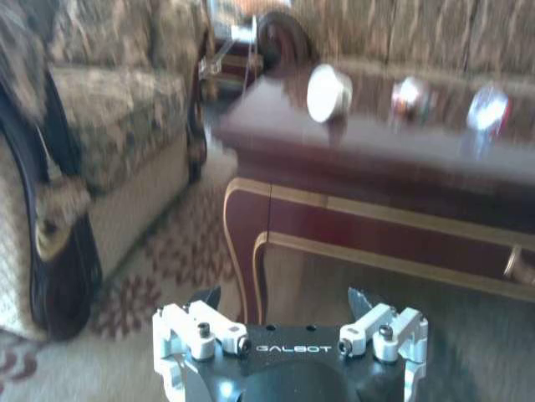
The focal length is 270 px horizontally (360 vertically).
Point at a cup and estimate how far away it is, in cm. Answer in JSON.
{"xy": [328, 92], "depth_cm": 59.3}
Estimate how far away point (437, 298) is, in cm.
99.6
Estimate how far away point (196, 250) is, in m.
1.095
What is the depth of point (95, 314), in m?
0.845
